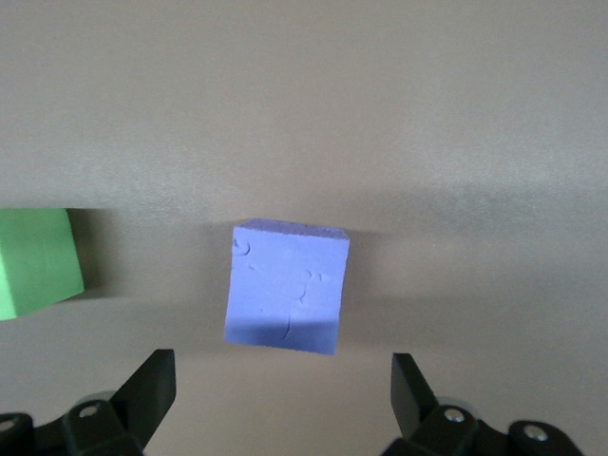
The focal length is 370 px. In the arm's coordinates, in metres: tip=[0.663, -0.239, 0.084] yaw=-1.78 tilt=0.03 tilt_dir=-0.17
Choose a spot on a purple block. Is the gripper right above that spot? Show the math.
Purple block: at (288, 265)
Going straight down, the gripper lands at: (287, 344)
Error right in the image ≈ 0.001 m
Error up in the image ≈ 0.042 m
Image right, in the arm's axes = (cos(yaw), sin(yaw)) = (cos(-1.78), sin(-1.78)) = (-0.208, -0.978)
Image up, in the arm's axes = (-sin(yaw), cos(yaw)) = (0.978, -0.208)
Move = error right × image right + error up × image up = 0.001 × (-0.208, -0.978) + 0.042 × (0.978, -0.208) = (0.041, -0.010) m
New position = tip + move = (0.663, -0.239) + (0.041, -0.010) = (0.704, -0.249) m
Distance to move = √(0.041² + (-0.010)²) = 0.042 m
Lined up (within 0.02 m)? 0.042 ≥ 0.02, so no
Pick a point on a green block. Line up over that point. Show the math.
Green block: at (41, 275)
Going straight down, the gripper lands at: (287, 344)
Error right in the image ≈ -0.146 m
Error up in the image ≈ 0.037 m
Image right, in the arm's axes = (cos(yaw), sin(yaw)) = (cos(-1.78), sin(-1.78)) = (-0.208, -0.978)
Image up, in the arm's axes = (-sin(yaw), cos(yaw)) = (0.978, -0.208)
Move = error right × image right + error up × image up = -0.146 × (-0.208, -0.978) + 0.037 × (0.978, -0.208) = (0.067, 0.135) m
New position = tip + move = (0.663, -0.239) + (0.067, 0.135) = (0.730, -0.104) m
Distance to move = √(0.067² + 0.135²) = 0.151 m
Lined up before moving (within 0.02 m)? 0.151 ≥ 0.02, so no
